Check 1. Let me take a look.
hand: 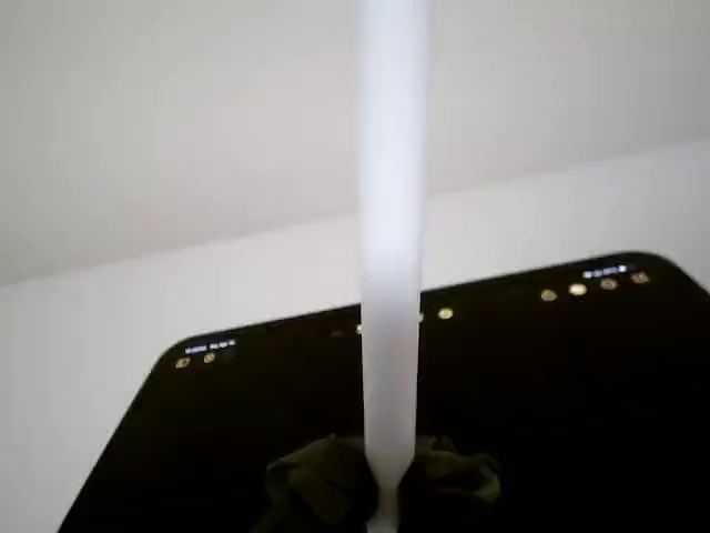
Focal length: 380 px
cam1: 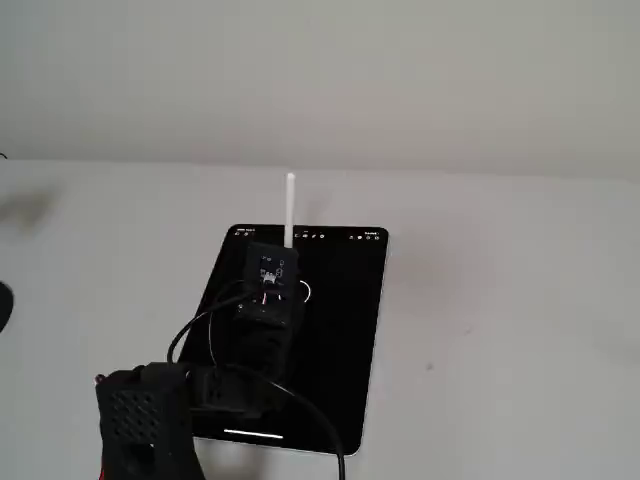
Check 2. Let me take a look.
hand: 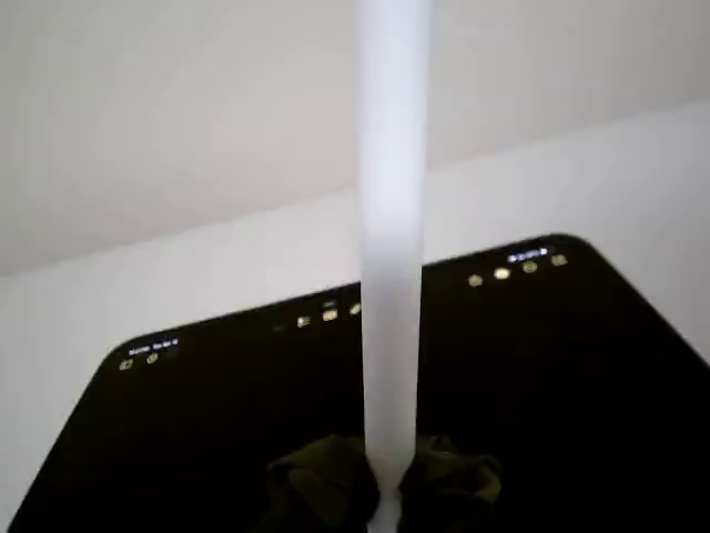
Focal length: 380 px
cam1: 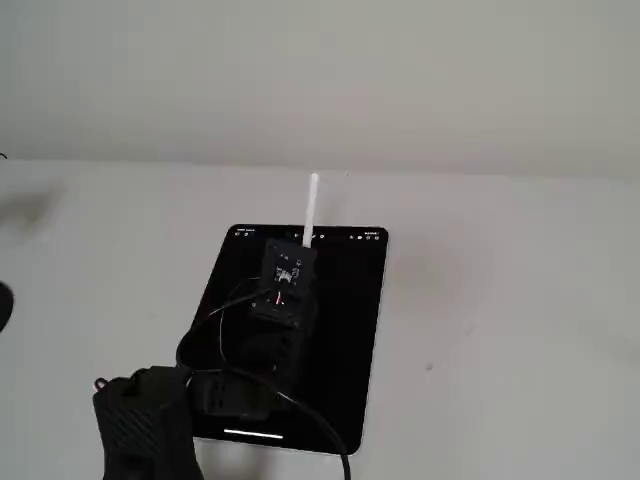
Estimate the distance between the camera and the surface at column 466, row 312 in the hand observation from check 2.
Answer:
17.0 centimeters
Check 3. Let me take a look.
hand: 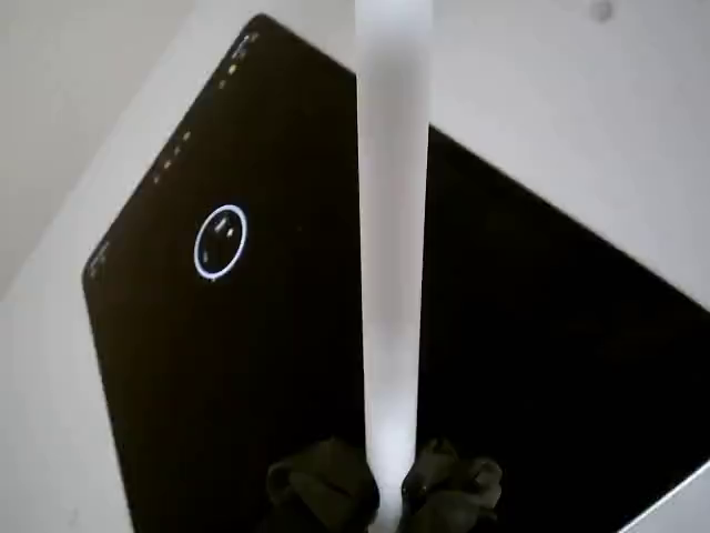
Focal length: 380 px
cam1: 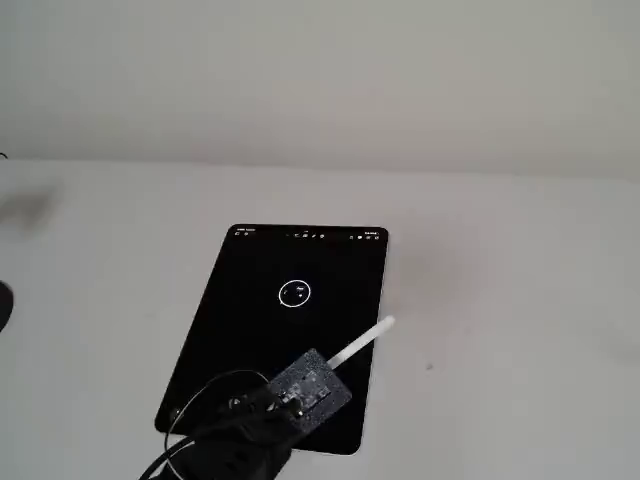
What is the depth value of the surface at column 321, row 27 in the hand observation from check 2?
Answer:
25.7 centimeters
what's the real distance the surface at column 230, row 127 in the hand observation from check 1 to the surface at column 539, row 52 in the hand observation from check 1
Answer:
22.6 centimeters
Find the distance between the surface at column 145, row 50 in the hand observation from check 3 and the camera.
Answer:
35.9 centimeters
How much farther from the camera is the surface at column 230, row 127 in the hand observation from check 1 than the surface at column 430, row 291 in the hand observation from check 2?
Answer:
11.7 centimeters
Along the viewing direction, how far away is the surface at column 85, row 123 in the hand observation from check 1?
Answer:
31.8 centimeters
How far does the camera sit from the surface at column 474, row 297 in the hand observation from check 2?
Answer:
17.6 centimeters
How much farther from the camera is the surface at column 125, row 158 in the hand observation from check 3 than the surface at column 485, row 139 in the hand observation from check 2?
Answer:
6.1 centimeters
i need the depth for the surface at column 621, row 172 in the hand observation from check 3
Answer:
11.5 centimeters
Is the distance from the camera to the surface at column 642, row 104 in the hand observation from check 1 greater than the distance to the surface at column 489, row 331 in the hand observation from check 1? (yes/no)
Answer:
Yes
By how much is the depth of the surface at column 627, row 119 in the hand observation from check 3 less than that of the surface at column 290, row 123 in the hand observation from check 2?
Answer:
17.6 centimeters
